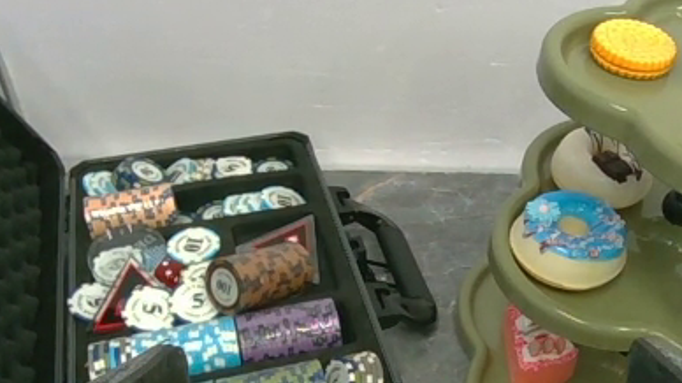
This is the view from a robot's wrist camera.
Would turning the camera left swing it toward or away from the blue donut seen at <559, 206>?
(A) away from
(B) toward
A
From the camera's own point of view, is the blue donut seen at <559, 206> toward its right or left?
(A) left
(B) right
B
